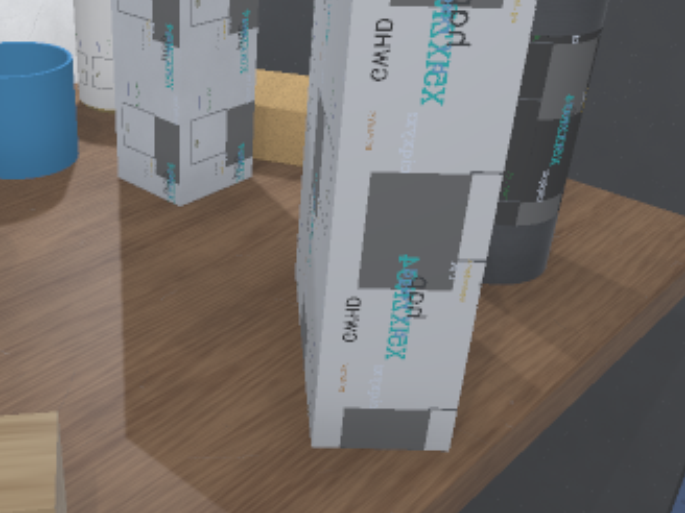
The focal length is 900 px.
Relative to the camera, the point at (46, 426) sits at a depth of 33.1 centimetres.
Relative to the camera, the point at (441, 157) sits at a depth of 34.8 centimetres.
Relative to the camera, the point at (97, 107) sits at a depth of 75.6 centimetres.
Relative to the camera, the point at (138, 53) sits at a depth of 58.7 centimetres.
